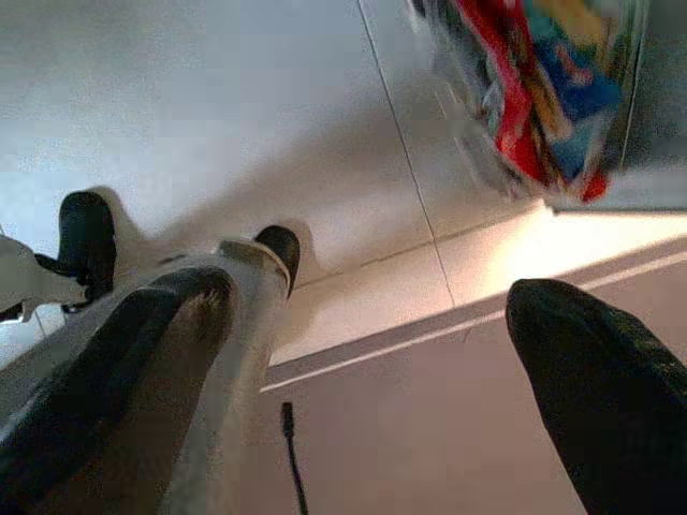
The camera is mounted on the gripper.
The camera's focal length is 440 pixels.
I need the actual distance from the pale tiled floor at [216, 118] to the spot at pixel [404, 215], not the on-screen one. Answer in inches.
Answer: 11.6 inches
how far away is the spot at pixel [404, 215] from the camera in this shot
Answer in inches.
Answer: 24.6 inches
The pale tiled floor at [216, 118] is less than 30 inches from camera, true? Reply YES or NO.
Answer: YES
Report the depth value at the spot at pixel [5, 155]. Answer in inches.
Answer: 24.5 inches
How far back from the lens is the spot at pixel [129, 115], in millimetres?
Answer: 596 millimetres
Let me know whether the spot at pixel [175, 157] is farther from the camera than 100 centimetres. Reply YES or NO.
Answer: NO
